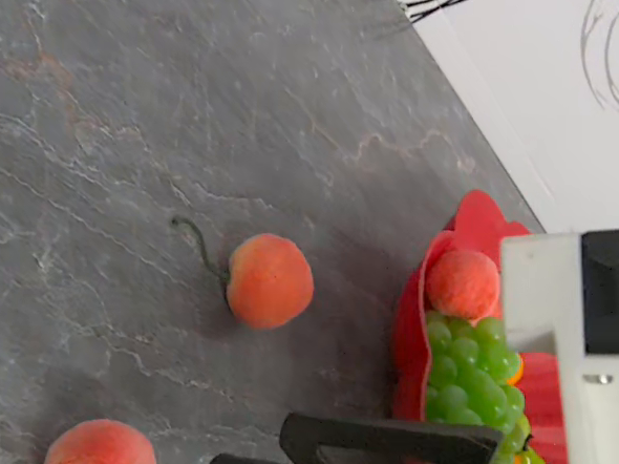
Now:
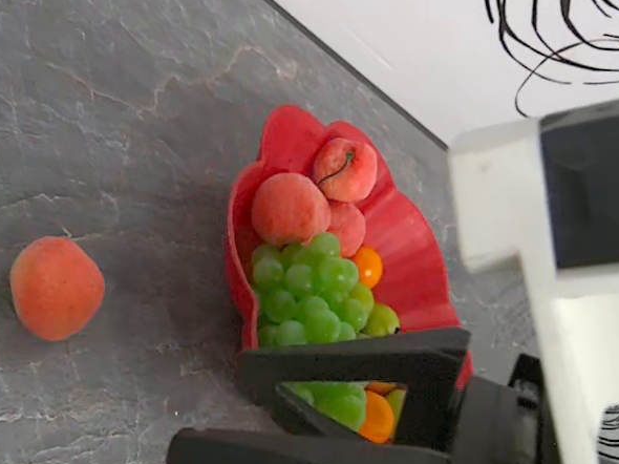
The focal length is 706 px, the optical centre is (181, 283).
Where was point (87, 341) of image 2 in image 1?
[270, 342]
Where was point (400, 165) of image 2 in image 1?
hidden
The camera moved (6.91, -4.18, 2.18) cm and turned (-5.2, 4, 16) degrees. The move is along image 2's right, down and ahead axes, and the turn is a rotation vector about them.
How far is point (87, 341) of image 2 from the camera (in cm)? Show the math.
Match in image 1: (270, 342)
Lens distortion: small
With the camera's turn undone = (270, 342) rotated by (5.2, -4, -16) degrees = (225, 259)
Parallax in x = 225 − 87 = 138 px
Pixels from centre = 225 − 181 = 44 px
Depth = (focal length × move right − pixels from centre × move ahead) / parallax = (706 × 6.91 − 44 × 2.18) / 138 = (4878.46 − 95.92) / 138 = 4782.54 / 138 = 34.7 cm
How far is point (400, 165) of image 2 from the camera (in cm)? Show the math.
Match in image 1: hidden, so can't triangulate
Estimated depth ≈ 66.1 cm
